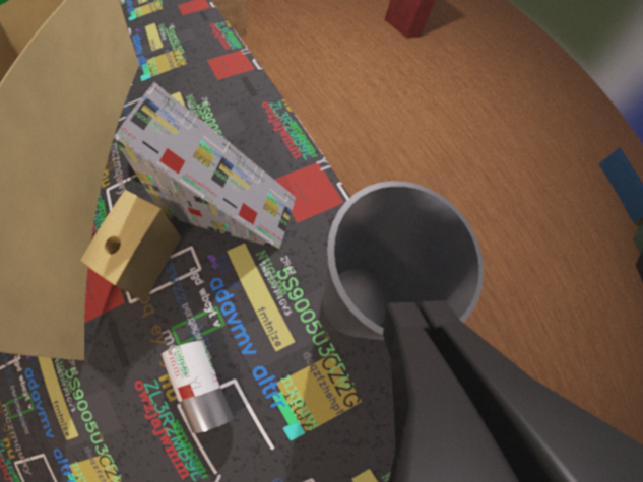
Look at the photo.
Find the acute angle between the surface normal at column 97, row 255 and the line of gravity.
0 deg.

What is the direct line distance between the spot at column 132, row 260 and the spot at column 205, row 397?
4.2 in.

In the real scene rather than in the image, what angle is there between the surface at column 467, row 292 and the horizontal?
83 deg.

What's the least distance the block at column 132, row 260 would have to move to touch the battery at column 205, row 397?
2.0 in.

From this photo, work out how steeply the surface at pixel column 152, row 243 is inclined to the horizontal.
90 deg.

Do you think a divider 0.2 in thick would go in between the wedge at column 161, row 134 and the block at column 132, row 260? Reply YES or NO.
YES.

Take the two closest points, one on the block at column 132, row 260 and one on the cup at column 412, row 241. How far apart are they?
4.8 in.

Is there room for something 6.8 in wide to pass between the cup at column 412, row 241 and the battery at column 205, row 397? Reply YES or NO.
NO.

